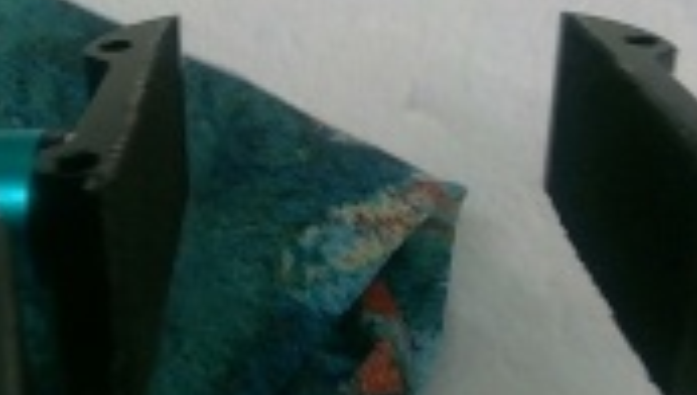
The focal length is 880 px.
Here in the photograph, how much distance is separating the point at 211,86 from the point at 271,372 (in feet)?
0.128

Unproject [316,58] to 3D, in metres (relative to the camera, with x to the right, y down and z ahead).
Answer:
(-0.005, -0.022, 0.136)

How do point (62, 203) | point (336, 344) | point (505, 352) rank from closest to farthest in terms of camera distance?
point (62, 203)
point (336, 344)
point (505, 352)

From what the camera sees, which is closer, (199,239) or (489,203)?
(199,239)

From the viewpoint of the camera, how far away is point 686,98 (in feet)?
0.276

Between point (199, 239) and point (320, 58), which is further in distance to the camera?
point (320, 58)

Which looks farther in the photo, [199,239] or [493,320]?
[493,320]

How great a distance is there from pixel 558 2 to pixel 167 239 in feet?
0.278

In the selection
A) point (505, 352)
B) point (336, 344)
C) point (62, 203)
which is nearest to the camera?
point (62, 203)

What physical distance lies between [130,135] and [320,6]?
70 mm

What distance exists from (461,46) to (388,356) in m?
0.062

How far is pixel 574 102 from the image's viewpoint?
0.326ft

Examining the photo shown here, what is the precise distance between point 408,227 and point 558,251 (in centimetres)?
3.9

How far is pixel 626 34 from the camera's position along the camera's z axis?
0.316ft

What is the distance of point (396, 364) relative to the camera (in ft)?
0.304

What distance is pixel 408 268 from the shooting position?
0.317ft

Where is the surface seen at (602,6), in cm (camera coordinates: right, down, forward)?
(4.1, -3.1, 14.3)

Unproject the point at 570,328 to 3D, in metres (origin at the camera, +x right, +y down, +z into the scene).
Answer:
(0.029, 0.017, 0.122)

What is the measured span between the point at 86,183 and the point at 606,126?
5.3cm

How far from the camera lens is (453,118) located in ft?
0.438

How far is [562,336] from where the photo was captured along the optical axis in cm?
12.1

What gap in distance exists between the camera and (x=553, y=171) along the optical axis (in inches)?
4.83

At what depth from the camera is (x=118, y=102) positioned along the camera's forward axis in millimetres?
80
